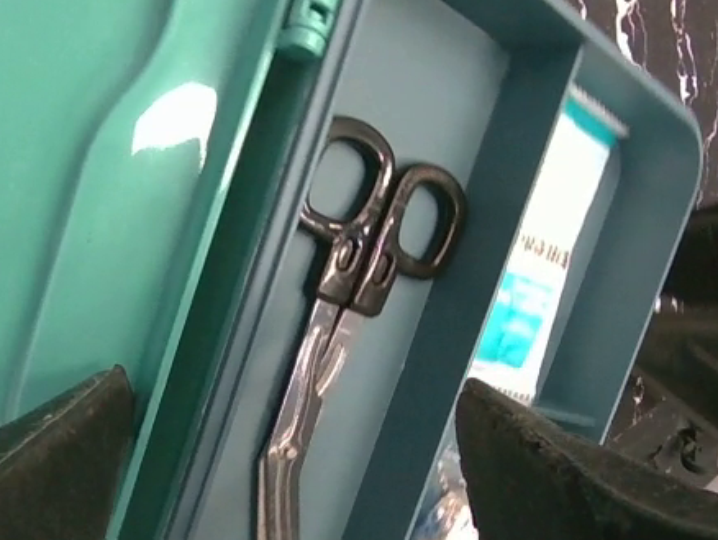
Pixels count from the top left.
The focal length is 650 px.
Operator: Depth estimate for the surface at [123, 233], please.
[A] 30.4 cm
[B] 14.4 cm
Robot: B
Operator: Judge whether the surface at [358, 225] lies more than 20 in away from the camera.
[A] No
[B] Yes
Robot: A
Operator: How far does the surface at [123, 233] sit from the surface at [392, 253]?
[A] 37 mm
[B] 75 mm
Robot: B
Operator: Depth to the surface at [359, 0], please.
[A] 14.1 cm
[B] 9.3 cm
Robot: A
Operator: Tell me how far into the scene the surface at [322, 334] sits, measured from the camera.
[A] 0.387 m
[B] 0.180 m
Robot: B
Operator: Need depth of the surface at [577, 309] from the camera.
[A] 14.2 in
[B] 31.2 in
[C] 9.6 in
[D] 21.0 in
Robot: C
